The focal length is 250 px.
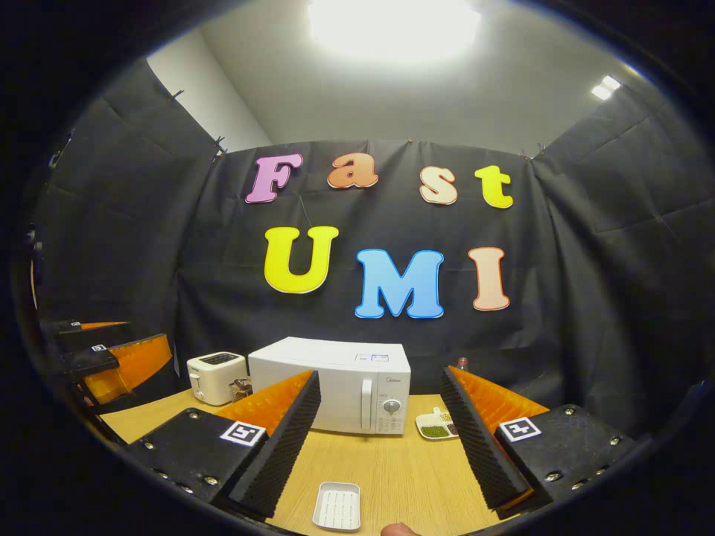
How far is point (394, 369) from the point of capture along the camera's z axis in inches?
19.79

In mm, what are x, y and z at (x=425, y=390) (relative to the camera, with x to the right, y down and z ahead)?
(258, 546, 793)

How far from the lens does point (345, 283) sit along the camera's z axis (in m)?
0.92

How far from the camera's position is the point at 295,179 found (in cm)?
105.1

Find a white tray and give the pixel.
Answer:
[337, 506]

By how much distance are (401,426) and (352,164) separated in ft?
3.84

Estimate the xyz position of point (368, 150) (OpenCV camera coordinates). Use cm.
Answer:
(4.2, -67.4, 106.6)

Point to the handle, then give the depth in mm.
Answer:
(366, 404), 463 mm

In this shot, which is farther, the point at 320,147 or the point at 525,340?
the point at 320,147

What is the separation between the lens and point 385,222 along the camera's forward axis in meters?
0.96

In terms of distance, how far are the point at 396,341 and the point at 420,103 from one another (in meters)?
2.21

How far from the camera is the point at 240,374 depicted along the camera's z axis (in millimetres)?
656

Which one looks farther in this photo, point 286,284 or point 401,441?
point 286,284

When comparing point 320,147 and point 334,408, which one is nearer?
point 334,408

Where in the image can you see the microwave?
(337,383)

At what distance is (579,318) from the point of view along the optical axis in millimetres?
612

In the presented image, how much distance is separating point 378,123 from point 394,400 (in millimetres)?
2554

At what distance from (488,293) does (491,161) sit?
0.78m

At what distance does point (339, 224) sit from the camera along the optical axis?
0.97 metres

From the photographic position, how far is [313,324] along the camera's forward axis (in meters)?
0.89
